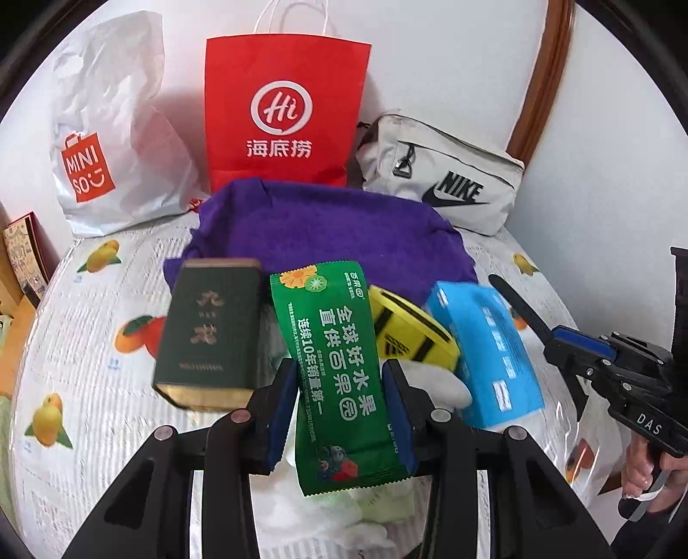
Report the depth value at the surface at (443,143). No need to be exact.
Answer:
37 cm
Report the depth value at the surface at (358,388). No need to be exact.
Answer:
11 cm
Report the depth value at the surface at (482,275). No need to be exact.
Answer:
37 cm
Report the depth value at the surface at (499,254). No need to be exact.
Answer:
44 cm
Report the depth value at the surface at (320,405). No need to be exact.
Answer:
11 cm
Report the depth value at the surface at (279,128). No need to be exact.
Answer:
31 cm
